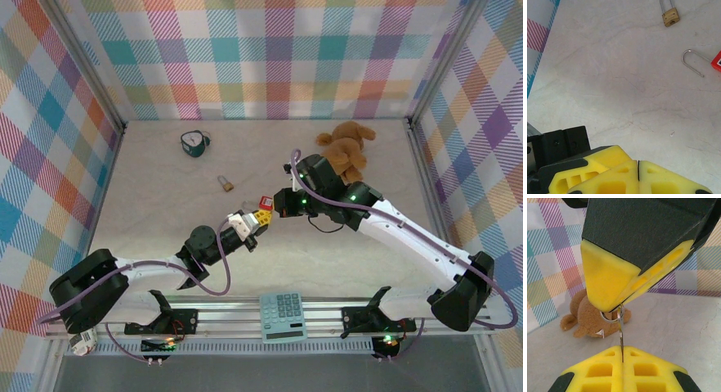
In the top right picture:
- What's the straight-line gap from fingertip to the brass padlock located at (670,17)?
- Close to 335mm.
